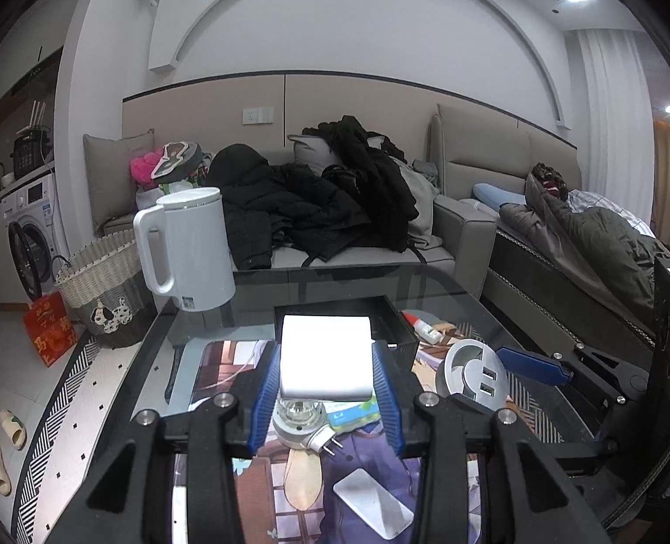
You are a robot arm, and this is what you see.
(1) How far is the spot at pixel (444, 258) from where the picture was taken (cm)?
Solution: 100.4
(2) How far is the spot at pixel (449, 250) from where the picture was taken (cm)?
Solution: 104.3
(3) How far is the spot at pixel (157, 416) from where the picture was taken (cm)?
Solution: 6.0
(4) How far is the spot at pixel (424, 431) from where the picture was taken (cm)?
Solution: 6.5
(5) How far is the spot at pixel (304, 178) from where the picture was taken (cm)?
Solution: 105.8
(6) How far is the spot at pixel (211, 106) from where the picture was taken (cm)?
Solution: 118.2
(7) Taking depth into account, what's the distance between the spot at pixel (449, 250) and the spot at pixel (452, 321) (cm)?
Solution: 64.4
